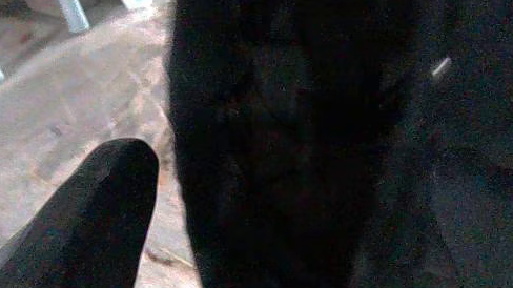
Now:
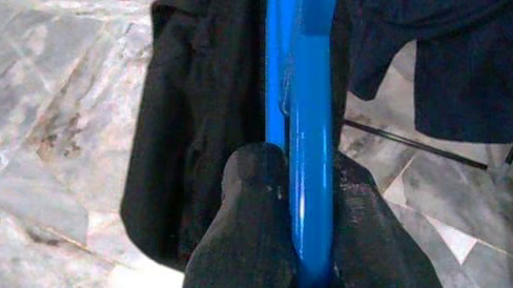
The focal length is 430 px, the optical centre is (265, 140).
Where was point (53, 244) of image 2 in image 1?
[167, 264]
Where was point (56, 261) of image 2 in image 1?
[170, 280]
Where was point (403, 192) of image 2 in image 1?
out of view
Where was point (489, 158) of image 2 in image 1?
out of view
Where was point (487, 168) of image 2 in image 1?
out of view
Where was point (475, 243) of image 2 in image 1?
out of view
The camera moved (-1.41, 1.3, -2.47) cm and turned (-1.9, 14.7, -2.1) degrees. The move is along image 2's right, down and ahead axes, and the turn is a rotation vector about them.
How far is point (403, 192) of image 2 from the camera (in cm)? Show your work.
In image 1: out of view, so can't triangulate
Depth ≈ 115.7 cm
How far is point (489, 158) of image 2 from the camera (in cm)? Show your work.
In image 1: out of view, so can't triangulate
Depth ≈ 132.0 cm
